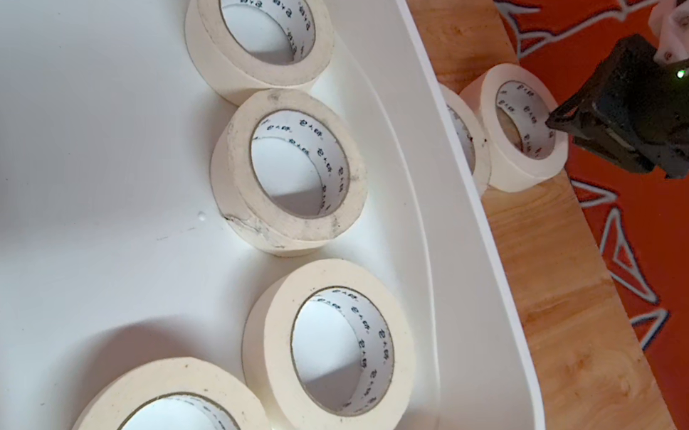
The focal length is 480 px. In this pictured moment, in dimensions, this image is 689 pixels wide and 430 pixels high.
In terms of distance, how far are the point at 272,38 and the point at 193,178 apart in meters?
0.154

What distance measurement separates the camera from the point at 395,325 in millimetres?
342

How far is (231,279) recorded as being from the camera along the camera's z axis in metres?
0.325

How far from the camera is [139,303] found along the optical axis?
28.2 cm

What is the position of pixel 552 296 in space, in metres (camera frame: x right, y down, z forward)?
(0.197, 0.078, 0.512)

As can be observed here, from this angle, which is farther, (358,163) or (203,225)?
(358,163)

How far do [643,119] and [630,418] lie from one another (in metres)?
0.278

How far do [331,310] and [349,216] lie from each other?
6.7cm

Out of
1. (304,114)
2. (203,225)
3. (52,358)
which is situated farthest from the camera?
(304,114)

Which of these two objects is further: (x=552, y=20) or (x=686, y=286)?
(x=552, y=20)

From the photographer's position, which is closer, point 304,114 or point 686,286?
point 304,114

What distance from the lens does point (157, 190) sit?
315 millimetres

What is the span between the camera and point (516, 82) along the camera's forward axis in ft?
1.754

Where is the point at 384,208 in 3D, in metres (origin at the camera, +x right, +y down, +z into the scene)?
(0.029, -0.003, 0.404)

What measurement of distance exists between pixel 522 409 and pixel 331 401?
121 mm

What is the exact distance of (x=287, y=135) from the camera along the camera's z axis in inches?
15.20

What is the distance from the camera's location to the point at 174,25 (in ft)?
1.208

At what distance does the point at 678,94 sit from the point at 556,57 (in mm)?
300

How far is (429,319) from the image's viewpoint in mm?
379

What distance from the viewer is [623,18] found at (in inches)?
24.13

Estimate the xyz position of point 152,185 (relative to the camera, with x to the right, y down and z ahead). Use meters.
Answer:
(-0.133, -0.019, 0.314)

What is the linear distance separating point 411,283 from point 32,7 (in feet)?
1.098

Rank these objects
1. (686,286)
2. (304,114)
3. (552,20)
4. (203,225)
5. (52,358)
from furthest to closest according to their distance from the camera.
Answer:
1. (552,20)
2. (686,286)
3. (304,114)
4. (203,225)
5. (52,358)
